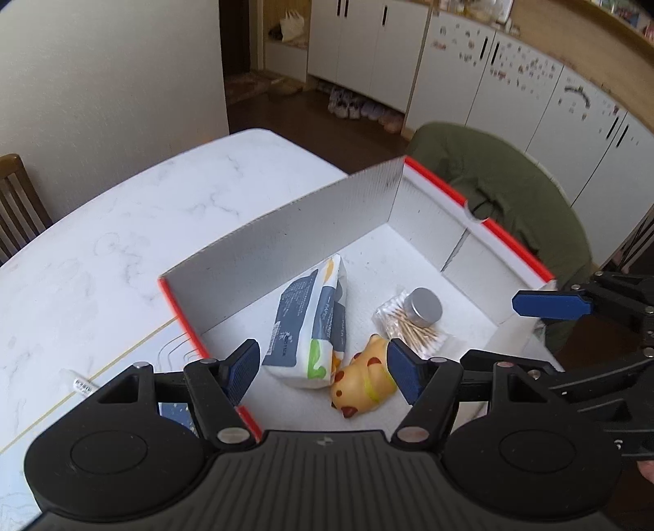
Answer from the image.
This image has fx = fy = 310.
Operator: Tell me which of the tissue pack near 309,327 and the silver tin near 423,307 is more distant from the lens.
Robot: the silver tin
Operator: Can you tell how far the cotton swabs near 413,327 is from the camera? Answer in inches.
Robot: roughly 11.4 inches
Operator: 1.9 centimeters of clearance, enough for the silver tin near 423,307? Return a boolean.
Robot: false
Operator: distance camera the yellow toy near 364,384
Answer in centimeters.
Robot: roughly 23.4 centimeters
